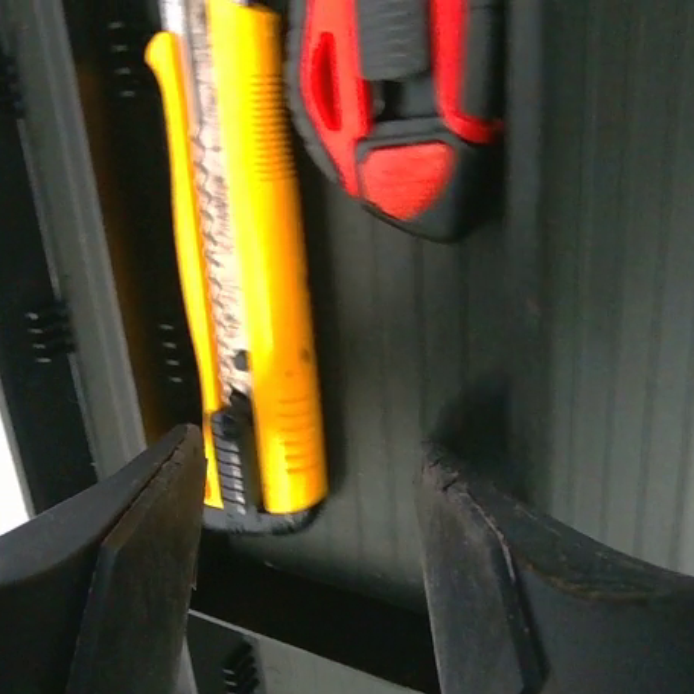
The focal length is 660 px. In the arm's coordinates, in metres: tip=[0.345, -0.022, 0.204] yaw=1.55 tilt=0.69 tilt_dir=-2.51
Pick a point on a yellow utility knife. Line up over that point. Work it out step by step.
Yellow utility knife: pixel (215, 49)
Spot straight below the gripper: (326, 430)
Error right in the picture ≈ -0.021 m
Error up in the picture ≈ 0.084 m
Picture right, in the arm's axes = (cos(yaw), sin(yaw)) = (cos(1.55), sin(1.55)) = (0.021, 1.000)
Picture up, in the arm's axes = (-sin(yaw), cos(yaw)) = (-1.000, 0.021)
Move = error right × picture right + error up × picture up = -0.021 × (0.021, 1.000) + 0.084 × (-1.000, 0.021) = (-0.084, -0.019) m
Goal = tip + move = (0.345, -0.022) + (-0.084, -0.019) = (0.261, -0.041) m
Length of the move = √((-0.084)² + (-0.019)²) = 0.086 m
Lined up already (within 0.02 m)? 0.086 ≥ 0.02, so no
